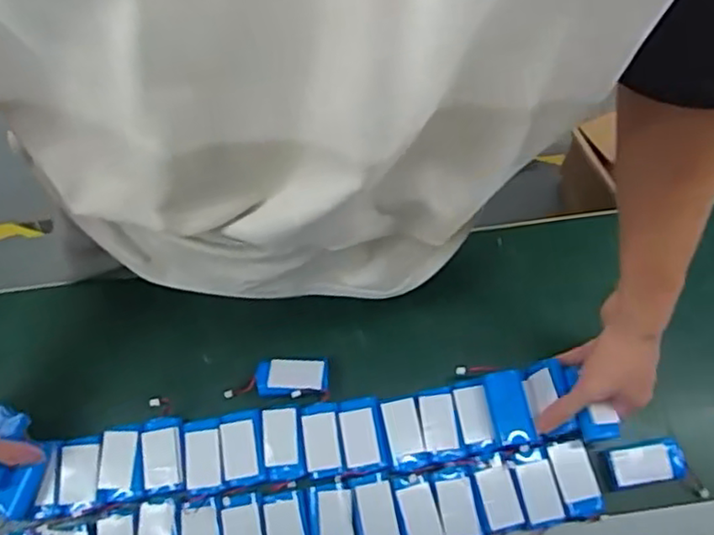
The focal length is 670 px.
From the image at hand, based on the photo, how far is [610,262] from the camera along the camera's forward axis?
24.70 inches

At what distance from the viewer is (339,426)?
0.61 metres

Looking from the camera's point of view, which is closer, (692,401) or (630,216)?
(630,216)

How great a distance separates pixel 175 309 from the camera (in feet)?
2.23

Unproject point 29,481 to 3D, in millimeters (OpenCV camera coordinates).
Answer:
(-287, 188, 585)

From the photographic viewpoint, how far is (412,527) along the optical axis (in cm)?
57.6

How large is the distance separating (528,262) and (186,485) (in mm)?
394

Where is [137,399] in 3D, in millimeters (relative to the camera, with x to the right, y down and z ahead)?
(-209, 126, 635)

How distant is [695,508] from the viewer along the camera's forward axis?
0.59 meters

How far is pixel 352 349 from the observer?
660 mm

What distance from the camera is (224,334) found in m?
0.66

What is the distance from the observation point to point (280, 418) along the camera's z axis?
61.4 cm

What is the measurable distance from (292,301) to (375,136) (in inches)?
15.38

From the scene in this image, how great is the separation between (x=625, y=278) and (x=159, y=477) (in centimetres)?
43.4

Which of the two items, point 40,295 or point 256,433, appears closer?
point 256,433

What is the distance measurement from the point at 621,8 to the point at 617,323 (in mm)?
305

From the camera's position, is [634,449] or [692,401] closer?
[634,449]

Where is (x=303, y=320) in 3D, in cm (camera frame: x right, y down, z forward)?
(-5.5, 5.5, 67.8)

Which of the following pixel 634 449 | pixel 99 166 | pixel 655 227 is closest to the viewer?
pixel 99 166

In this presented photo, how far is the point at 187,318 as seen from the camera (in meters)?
0.67

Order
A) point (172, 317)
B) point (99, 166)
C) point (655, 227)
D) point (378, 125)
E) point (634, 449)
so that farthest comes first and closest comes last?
point (172, 317)
point (634, 449)
point (655, 227)
point (99, 166)
point (378, 125)

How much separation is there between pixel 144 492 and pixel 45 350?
18.2 cm

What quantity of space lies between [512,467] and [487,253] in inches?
8.73
